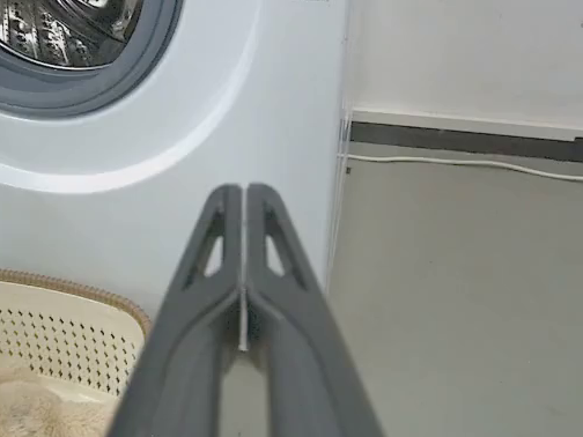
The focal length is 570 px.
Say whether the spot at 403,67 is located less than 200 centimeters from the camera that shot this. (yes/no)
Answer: yes
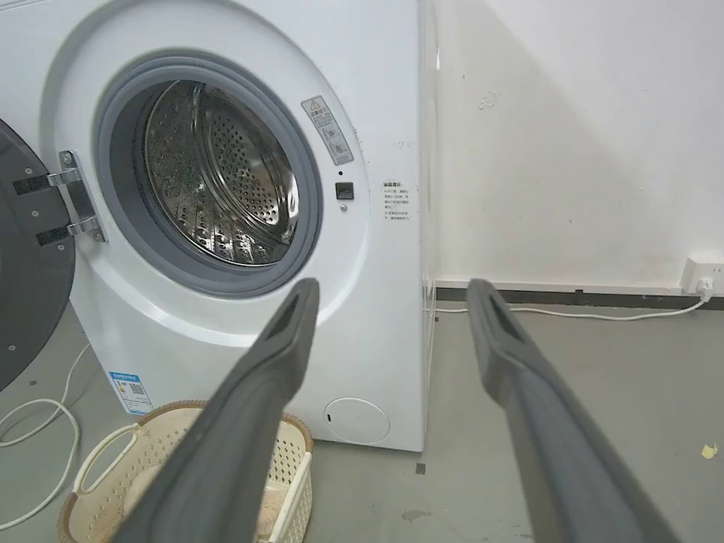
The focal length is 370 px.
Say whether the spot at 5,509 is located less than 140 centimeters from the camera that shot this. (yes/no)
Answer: yes
